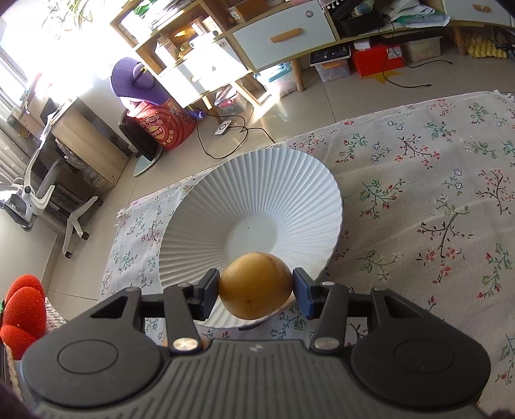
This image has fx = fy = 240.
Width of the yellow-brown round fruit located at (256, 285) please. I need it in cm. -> 4.3
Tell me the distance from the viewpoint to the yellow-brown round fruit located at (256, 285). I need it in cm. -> 12.3
